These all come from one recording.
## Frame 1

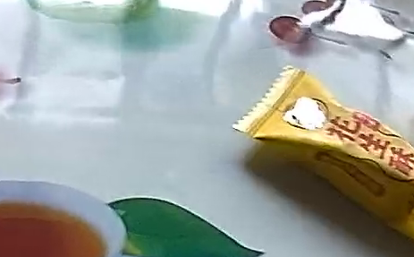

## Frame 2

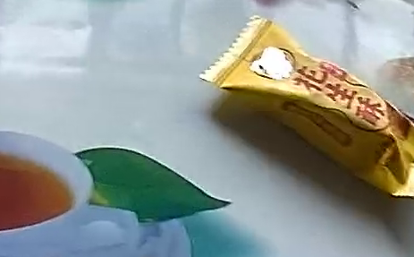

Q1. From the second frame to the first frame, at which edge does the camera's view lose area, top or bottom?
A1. bottom

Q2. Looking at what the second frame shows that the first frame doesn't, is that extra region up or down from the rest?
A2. down

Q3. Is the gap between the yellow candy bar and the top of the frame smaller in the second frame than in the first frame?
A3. yes

